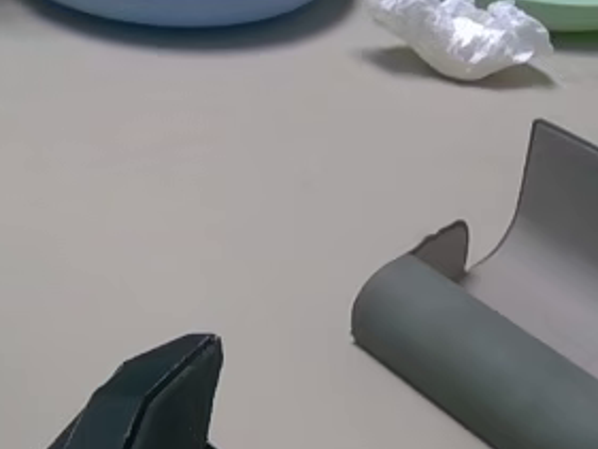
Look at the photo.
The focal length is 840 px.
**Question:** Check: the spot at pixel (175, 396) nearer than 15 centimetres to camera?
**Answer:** yes

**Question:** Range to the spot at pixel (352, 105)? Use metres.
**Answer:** 0.392

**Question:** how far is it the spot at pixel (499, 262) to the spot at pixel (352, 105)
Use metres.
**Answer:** 0.123

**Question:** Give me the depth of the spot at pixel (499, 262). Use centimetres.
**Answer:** 30.1

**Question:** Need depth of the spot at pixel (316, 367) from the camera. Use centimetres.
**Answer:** 25.3

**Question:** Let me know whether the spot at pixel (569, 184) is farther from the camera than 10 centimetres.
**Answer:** yes

